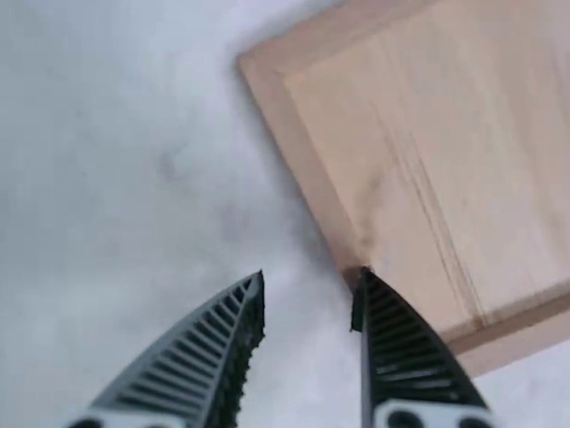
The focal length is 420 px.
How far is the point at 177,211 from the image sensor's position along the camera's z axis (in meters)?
0.116

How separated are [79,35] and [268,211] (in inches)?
2.58

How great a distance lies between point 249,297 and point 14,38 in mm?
89

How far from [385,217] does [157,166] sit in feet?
0.212

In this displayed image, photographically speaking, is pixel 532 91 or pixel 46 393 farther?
pixel 46 393

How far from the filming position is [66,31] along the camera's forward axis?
103 millimetres

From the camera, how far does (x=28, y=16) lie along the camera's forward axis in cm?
10.2

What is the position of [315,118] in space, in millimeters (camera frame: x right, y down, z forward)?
(8, -25, 110)

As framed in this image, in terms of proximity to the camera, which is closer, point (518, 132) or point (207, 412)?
point (207, 412)

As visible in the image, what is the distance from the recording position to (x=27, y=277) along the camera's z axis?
120 millimetres

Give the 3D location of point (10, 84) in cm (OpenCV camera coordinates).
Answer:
(-7.1, -3.3, 10.6)

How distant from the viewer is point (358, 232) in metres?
0.119

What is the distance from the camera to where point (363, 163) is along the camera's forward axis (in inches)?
4.47

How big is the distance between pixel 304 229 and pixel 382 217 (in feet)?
0.073

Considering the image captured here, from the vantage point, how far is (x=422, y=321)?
10.4 cm

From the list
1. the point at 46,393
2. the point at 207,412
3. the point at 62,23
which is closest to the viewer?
the point at 207,412

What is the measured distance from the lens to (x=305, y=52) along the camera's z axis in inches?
4.14

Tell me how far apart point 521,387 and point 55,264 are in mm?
149

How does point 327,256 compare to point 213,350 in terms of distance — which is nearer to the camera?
point 213,350

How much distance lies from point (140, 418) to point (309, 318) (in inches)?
2.41

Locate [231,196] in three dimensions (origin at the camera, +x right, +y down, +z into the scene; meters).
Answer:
(-0.015, -0.005, 0.115)

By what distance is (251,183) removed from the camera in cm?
11.4

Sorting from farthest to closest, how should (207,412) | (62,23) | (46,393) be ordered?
1. (46,393)
2. (62,23)
3. (207,412)
